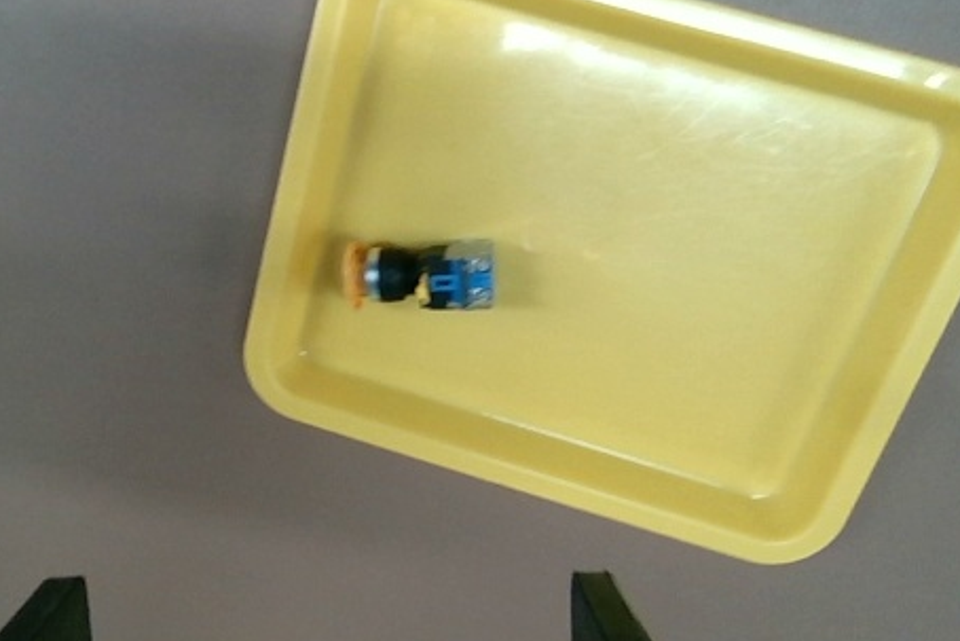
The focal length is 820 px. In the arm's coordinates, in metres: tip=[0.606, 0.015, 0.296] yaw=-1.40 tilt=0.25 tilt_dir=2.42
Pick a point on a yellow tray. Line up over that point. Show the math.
Yellow tray: pixel (741, 212)
Spot straight below the gripper: (460, 269)
Error right in the picture ≈ 0.140 m
Error up in the picture ≈ 0.026 m
Picture right, in the arm's axes = (cos(yaw), sin(yaw)) = (cos(-1.40), sin(-1.40)) = (0.170, -0.985)
Picture up, in the arm's axes = (-sin(yaw), cos(yaw)) = (0.985, 0.170)
Move = error right · picture right + error up · picture up = 0.140 · (0.170, -0.985) + 0.026 · (0.985, 0.170) = (0.049, -0.133) m
Target = tip + move = (0.606, 0.015) + (0.049, -0.133) = (0.655, -0.118) m
Distance to move = √(0.049² + (-0.133)²) = 0.142 m
Lined up before the move (within 0.02 m)? 0.142 ≥ 0.02, so no
